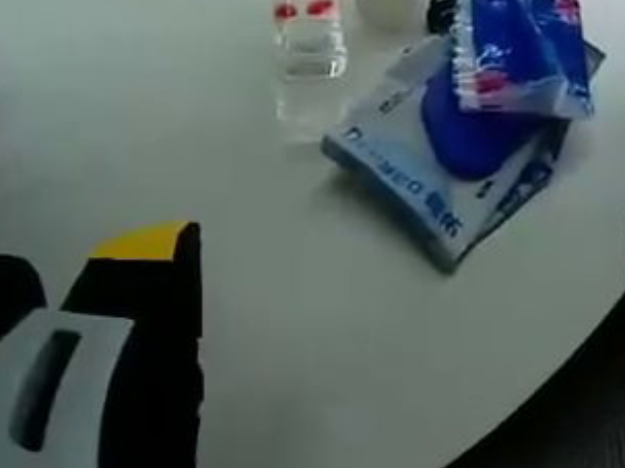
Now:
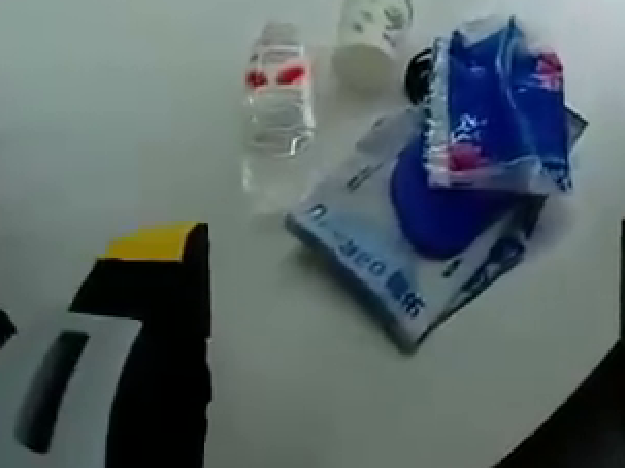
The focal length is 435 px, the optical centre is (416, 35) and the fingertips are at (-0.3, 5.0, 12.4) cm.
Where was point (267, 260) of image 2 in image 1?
[301, 186]
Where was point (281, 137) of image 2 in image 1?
[318, 62]
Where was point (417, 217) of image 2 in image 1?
[449, 141]
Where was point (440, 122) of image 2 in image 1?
[466, 50]
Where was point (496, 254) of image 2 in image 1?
[526, 176]
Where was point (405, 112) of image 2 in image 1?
[431, 41]
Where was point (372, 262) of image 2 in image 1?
[410, 181]
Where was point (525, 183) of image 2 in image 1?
[551, 106]
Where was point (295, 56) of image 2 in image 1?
out of view
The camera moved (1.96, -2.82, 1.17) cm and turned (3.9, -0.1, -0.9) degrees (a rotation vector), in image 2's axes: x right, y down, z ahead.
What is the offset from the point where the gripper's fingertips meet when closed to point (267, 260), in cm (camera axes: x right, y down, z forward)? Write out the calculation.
Match in image 1: (301, 186)
Lens distortion: too large to triangulate
Depth by eye ~ 22.6 cm
Right of the camera ~ -9.0 cm
Down from the camera ~ 13.6 cm
From the fingertips = (right, down, depth) - fingertips = (-9.0, 13.6, 22.6) - (-0.3, 5.0, 12.4) = (-8.7, 8.6, 10.2) cm
Between the fingers? no
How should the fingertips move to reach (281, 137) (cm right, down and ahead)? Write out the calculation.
Match in image 1: (318, 62)
Lens distortion: too large to triangulate
Depth by eye ~ 25.4 cm
Right of the camera ~ -8.3 cm
Down from the camera ~ 6.3 cm
From the fingertips = (right, down, depth) - fingertips = (-8.3, 6.3, 25.4) - (-0.3, 5.0, 12.4) = (-8.0, 1.3, 13.0) cm
Between the fingers? no
